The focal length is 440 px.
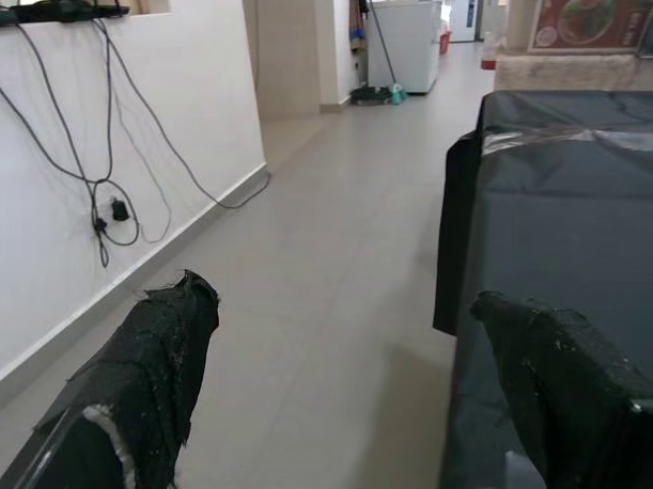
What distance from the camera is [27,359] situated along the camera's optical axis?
1.095 metres

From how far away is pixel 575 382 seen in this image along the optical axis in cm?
6.9

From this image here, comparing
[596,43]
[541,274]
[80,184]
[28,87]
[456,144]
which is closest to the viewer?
[541,274]

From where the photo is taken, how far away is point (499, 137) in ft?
1.400

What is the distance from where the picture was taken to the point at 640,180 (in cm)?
32.0

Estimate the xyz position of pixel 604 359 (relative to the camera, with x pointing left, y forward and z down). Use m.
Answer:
(-0.043, 0.068, 0.018)

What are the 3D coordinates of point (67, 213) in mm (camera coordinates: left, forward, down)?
(692, 1155, -85)

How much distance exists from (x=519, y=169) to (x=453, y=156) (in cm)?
35.1

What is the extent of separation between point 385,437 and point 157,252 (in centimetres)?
99.4

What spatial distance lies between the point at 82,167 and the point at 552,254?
49.03 inches

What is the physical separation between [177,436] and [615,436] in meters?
0.070

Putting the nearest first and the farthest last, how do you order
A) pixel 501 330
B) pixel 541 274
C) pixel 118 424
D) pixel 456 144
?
pixel 118 424 → pixel 501 330 → pixel 541 274 → pixel 456 144

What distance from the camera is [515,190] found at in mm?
322

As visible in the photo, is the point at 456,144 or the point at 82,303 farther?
the point at 82,303

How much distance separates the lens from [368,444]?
88.4cm

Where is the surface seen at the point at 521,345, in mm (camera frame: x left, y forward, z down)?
(-38, 85, 20)

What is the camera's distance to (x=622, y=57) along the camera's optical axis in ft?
2.600

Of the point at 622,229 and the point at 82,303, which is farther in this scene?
the point at 82,303

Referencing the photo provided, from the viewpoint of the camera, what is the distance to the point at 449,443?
159mm

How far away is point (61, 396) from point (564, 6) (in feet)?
3.304

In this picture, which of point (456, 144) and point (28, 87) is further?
point (28, 87)

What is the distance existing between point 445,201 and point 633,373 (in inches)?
28.10

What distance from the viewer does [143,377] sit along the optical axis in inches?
2.62
